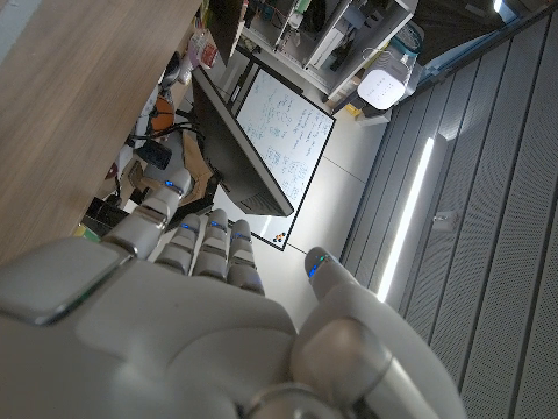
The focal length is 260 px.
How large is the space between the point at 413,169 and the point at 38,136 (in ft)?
8.065

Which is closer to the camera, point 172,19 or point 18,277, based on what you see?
point 18,277

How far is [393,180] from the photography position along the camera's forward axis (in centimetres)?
241.4

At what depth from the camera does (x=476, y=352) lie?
1298 millimetres

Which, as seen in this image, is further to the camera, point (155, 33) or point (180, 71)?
point (180, 71)

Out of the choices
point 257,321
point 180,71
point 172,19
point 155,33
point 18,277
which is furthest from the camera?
point 180,71

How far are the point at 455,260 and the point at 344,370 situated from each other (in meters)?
1.868

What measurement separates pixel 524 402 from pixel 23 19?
5.515 ft

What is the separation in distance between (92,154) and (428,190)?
82.45 inches

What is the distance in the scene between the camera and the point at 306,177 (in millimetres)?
2249

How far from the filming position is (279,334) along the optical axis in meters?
0.072

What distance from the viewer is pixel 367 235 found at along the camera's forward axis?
2.380m

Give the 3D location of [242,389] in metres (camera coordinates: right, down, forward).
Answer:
(-0.008, 0.037, 0.056)

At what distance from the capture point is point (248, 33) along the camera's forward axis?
220.1 cm

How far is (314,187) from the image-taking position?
257.7 centimetres

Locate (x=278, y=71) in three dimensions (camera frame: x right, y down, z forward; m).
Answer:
(-0.014, -1.156, 2.378)

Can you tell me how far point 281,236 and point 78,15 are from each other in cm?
197.2

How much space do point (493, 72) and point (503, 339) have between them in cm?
172.7

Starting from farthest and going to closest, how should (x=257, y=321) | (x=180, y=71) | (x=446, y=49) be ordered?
1. (x=446, y=49)
2. (x=180, y=71)
3. (x=257, y=321)

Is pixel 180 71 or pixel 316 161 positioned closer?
pixel 180 71

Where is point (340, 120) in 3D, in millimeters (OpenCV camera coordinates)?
(620, -846, 2733)

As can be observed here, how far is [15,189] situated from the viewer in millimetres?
219

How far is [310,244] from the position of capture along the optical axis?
2.510 m
